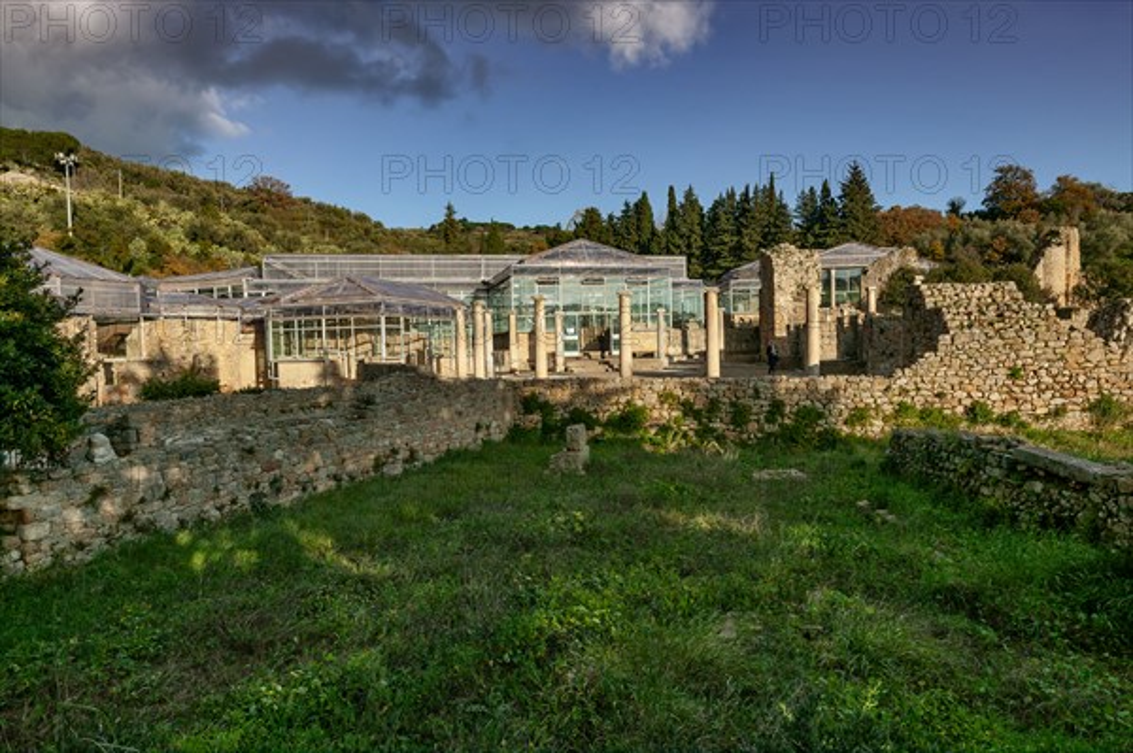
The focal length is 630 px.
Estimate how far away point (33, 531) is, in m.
6.371
